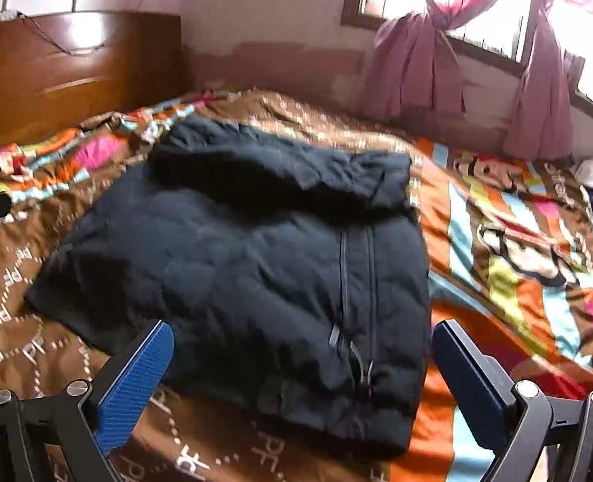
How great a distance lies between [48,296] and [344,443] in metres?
0.37

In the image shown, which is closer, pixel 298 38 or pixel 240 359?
pixel 240 359

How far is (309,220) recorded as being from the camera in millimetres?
409

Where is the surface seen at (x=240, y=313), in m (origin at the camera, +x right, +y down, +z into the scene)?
(-0.049, 0.064, 0.263)

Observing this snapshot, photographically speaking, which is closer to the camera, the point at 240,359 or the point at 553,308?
the point at 240,359

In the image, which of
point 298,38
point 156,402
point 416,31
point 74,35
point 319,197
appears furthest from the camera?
point 298,38

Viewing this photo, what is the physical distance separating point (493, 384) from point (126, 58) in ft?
5.14

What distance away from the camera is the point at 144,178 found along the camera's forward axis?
0.48 metres

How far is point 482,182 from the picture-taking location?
3.224ft

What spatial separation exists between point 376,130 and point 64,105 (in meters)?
1.27

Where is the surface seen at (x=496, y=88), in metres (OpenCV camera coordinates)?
(0.922, -0.700, 1.066)

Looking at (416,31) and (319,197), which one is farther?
(416,31)

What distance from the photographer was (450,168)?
1034 millimetres

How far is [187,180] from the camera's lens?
0.47 metres

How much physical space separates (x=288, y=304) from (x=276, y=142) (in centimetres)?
35.4

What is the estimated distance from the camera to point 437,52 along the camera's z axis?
106.9cm

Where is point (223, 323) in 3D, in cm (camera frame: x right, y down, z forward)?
(-6.5, 7.3, 26.0)

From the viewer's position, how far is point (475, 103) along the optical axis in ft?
3.73

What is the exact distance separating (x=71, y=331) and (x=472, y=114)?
155.3 centimetres

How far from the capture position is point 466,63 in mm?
1066

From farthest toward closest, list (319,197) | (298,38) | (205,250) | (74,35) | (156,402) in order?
(298,38) > (74,35) > (319,197) > (205,250) > (156,402)

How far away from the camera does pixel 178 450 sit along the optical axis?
20.0cm

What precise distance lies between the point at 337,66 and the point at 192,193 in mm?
1191
